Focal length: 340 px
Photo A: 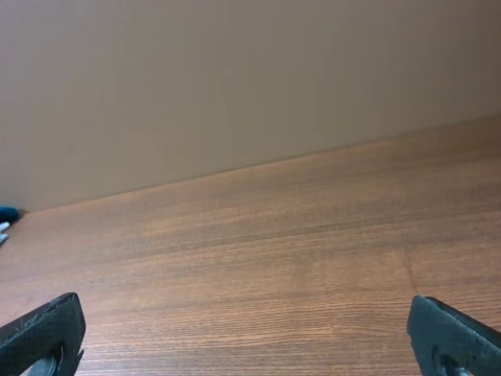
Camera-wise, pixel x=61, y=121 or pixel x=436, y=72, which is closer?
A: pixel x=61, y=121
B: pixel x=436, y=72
B
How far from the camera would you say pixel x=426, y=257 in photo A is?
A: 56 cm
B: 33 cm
B
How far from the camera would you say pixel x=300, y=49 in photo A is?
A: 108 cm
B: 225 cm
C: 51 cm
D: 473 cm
C
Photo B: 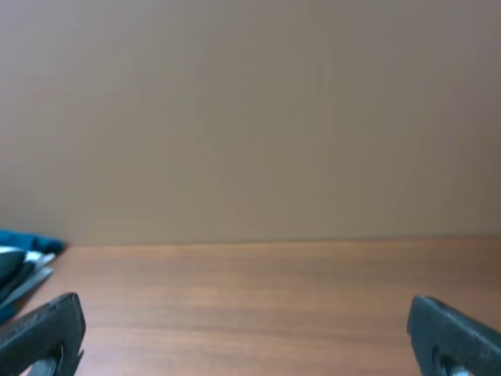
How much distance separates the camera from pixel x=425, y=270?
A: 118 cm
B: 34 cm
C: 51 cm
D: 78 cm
C
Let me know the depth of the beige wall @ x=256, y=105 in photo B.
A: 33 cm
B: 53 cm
B
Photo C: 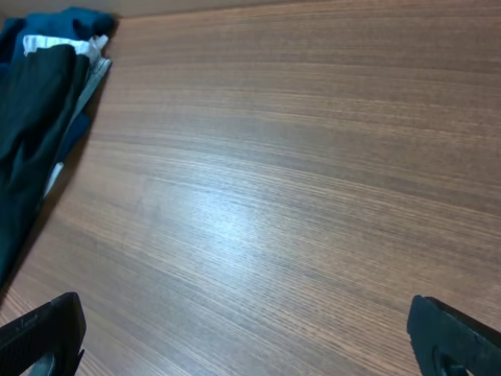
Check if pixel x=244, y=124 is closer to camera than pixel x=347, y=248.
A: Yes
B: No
B
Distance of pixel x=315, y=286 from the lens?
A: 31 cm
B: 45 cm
A
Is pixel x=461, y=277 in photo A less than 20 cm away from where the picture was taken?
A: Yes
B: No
B
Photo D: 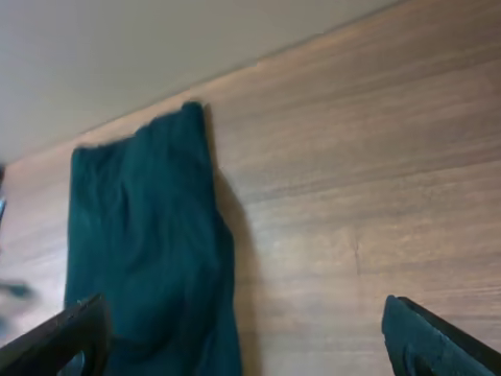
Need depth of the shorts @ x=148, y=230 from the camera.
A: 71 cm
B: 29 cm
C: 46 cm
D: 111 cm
C
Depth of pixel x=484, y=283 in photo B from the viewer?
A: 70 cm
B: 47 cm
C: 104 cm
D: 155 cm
B
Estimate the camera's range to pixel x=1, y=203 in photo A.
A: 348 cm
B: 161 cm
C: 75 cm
C
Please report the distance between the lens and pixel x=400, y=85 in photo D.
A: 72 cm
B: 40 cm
B
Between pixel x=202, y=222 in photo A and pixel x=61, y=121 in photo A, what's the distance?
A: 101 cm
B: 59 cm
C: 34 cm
C
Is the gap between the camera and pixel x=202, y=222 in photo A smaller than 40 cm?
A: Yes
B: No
B
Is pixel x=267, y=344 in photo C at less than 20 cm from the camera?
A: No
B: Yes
A
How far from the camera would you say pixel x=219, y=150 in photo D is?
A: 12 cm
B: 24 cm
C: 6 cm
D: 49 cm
D
